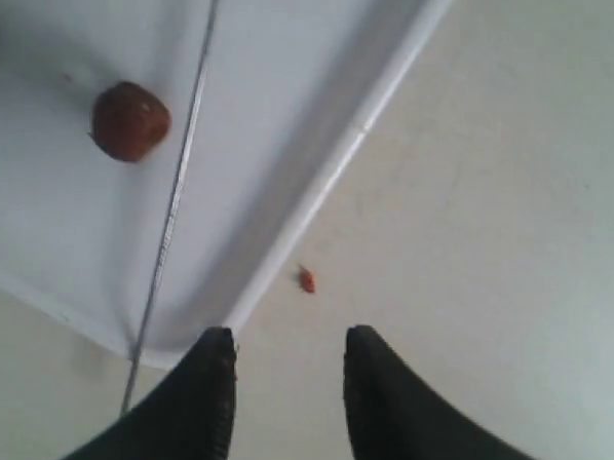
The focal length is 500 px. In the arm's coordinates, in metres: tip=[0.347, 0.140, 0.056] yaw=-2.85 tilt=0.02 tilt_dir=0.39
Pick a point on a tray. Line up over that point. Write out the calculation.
Tray: at (60, 222)
Going straight down, the gripper lands at: (291, 256)
Offset right in the picture ≈ -0.083 m
Offset up in the picture ≈ 0.007 m
Picture right, in the arm's axes = (cos(yaw), sin(yaw)) = (cos(-2.85), sin(-2.85)) = (-0.958, -0.287)
Picture up, in the arm's axes = (-sin(yaw), cos(yaw)) = (0.287, -0.958)
Move = offset right × picture right + offset up × picture up = -0.083 × (-0.958, -0.287) + 0.007 × (0.287, -0.958) = (0.082, 0.017) m
New position = tip + move = (0.347, 0.140) + (0.082, 0.017) = (0.429, 0.157) m
Distance to move = √(0.082² + 0.017²) = 0.084 m
Already lined up (within 0.02 m)? 0.084 ≥ 0.02, so no
